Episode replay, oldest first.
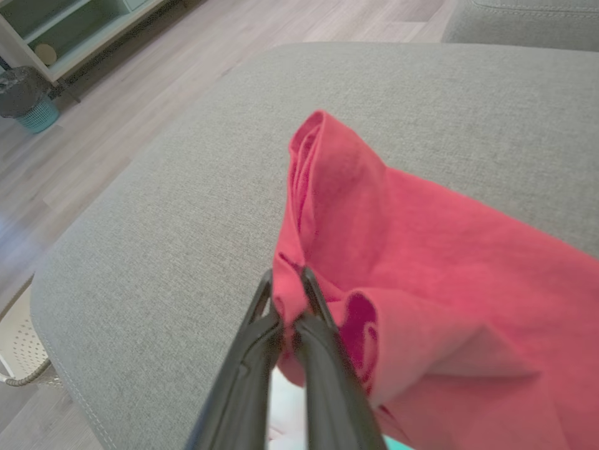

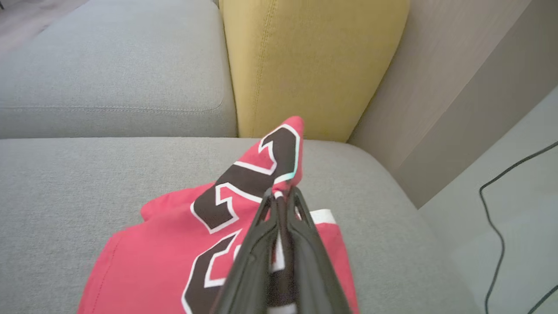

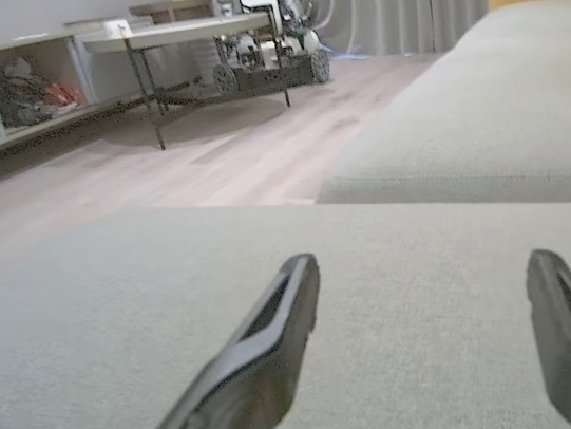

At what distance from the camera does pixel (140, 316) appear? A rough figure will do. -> 0.42 m.
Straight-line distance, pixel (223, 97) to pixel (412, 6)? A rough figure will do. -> 1.56 m.
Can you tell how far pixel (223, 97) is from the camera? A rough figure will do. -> 2.78 m.
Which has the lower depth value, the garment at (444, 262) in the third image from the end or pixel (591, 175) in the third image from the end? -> The garment at (444, 262) in the third image from the end.
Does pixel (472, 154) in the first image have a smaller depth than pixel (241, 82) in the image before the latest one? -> Yes.
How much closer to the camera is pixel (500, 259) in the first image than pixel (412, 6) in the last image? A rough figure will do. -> 3.28 m.
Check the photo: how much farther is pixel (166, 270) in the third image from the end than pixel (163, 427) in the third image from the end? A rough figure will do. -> 0.06 m.
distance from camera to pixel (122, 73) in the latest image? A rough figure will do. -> 2.75 m.
